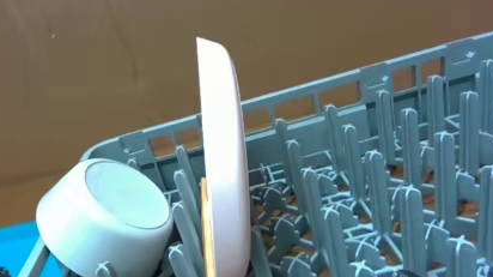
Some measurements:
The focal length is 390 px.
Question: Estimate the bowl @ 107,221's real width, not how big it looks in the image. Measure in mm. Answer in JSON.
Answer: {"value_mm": 108}

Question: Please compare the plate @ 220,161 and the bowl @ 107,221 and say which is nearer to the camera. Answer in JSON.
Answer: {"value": "plate"}

